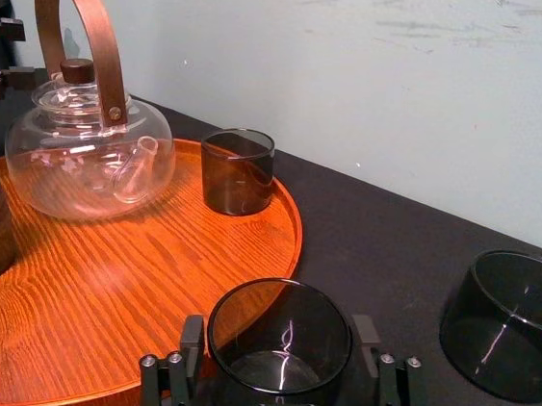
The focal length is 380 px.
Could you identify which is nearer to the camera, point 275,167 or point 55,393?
point 55,393

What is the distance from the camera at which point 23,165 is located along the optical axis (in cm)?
29.8

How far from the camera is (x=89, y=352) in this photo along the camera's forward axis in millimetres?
214

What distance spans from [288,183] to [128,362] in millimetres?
257

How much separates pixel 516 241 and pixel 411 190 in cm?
10.9

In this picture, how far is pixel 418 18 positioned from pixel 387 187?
0.170m

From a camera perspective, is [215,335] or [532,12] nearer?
[215,335]

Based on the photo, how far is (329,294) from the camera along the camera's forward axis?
0.890 feet

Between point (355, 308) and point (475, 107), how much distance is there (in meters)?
0.219

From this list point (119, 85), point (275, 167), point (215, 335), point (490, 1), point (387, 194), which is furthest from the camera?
point (275, 167)

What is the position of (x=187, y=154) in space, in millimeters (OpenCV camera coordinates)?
(-99, -58, 450)

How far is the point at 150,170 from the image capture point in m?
0.304

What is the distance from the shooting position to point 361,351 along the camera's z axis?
6.26 inches

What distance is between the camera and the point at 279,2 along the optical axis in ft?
1.407

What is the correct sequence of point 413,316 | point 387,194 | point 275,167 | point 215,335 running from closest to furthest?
1. point 215,335
2. point 413,316
3. point 387,194
4. point 275,167

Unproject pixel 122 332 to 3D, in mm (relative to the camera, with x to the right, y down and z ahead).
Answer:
(-91, 79, 228)

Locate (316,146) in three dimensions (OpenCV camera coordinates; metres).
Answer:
(0.055, -0.069, 0.470)

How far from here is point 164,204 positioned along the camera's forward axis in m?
0.358

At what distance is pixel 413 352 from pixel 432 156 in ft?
0.722

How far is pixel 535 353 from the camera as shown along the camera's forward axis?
0.627ft

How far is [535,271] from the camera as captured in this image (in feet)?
0.773

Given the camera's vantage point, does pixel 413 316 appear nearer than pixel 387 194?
Yes

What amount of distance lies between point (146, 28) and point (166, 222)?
399mm
